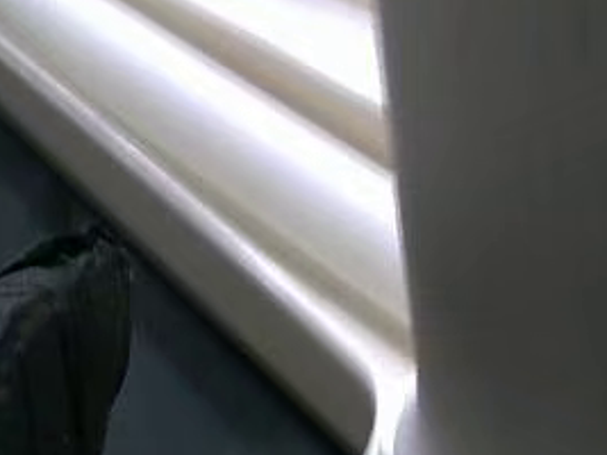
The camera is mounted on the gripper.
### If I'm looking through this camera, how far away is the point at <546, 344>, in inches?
3.3in.

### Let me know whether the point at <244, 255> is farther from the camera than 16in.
No.

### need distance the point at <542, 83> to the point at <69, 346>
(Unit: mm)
49mm.

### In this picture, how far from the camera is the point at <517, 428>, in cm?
9.1cm.

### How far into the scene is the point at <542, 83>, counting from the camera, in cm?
7.0cm.

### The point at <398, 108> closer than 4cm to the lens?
No.

